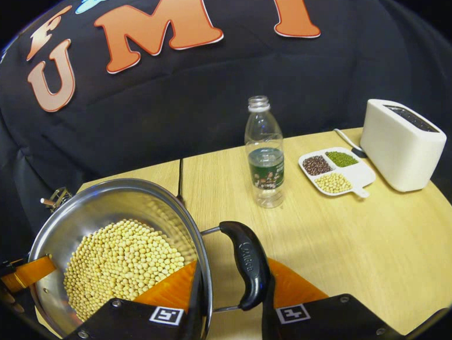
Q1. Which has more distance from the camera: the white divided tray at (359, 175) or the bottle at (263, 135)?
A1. That's the white divided tray.

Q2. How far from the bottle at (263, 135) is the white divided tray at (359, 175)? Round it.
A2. roughly 26 centimeters

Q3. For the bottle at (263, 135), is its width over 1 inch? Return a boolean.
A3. true

